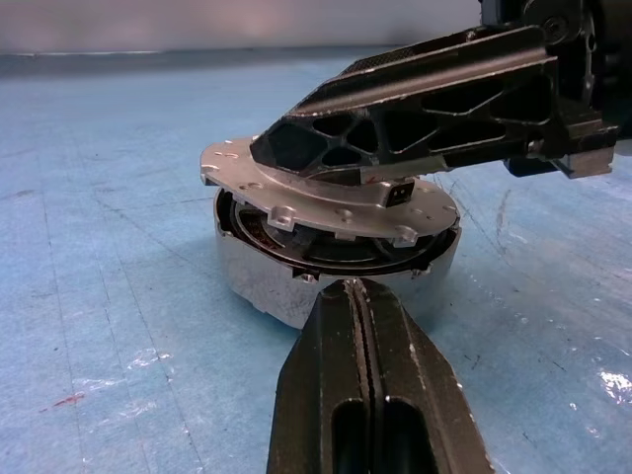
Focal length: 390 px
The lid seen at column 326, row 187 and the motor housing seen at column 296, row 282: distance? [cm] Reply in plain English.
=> They're about 3.0 cm apart.
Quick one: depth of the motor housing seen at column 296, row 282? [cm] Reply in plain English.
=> 11.7 cm.
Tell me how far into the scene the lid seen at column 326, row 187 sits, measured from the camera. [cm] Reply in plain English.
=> Roughly 12.0 cm from the viewpoint.
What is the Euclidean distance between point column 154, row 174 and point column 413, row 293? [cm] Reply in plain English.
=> Approximately 17.0 cm.
